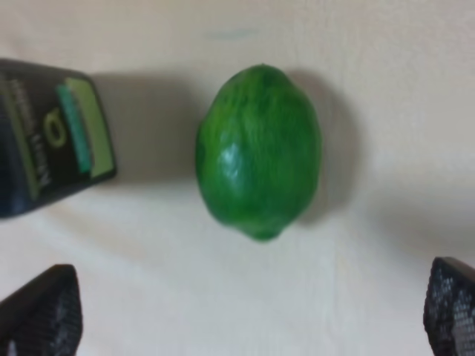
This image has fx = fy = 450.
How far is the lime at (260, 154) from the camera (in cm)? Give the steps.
Real size ≈ 7.4 cm
Opposite edges: (222, 223), (297, 87)
Size in the image = √((297 − 222)² + (223 − 87)²) = 155 px
Distance from the camera = focal length × real size ÷ size in the image = 450 × 7.4 ÷ 155 = 21.5 cm
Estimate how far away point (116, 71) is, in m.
0.256
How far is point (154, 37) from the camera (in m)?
0.251
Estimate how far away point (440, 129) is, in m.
0.244
